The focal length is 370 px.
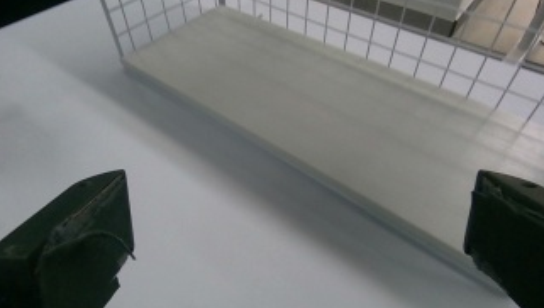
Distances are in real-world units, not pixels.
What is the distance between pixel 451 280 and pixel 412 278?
2.4cm

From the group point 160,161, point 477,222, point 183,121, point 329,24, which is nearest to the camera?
point 477,222

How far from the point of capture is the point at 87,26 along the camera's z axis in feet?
1.489

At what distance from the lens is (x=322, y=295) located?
0.746 ft

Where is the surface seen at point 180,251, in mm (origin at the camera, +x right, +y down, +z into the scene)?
(-63, 67, 249)

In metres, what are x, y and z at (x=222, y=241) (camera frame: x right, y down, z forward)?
(-0.034, 0.061, 0.253)

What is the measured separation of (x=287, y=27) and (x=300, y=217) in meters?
0.242

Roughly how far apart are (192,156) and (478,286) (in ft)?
0.739

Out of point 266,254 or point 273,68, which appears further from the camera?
point 273,68

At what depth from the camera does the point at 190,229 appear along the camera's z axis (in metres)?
0.260

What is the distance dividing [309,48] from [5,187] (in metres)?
0.302

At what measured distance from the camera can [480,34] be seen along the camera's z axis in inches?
65.91

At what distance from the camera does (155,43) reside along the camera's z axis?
0.398 m

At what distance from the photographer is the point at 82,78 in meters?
0.382

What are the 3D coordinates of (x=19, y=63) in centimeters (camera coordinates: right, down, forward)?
(-27.9, -10.0, 40.1)

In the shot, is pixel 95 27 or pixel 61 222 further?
pixel 95 27

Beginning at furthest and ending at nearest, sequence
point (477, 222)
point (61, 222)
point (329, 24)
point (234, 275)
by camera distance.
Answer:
point (329, 24) → point (234, 275) → point (477, 222) → point (61, 222)

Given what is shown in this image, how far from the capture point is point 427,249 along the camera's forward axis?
0.806 feet

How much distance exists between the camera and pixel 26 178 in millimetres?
293

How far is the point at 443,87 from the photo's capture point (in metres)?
0.361

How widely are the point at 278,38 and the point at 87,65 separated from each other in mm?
210

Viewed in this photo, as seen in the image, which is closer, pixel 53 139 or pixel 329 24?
pixel 53 139
